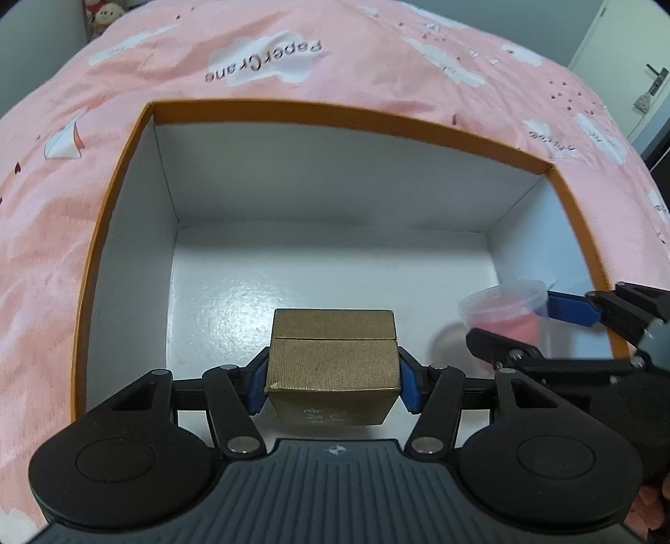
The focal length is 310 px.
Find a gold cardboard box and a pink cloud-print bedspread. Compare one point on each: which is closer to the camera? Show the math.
Gold cardboard box: pixel (332, 364), depth ≈ 12.4 cm
Pink cloud-print bedspread: pixel (292, 50), depth ≈ 34.5 cm
Depths: 12.4 < 34.5
Closer: gold cardboard box
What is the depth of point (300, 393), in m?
0.118
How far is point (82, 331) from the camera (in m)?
0.081
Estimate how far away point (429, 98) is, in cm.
36.3
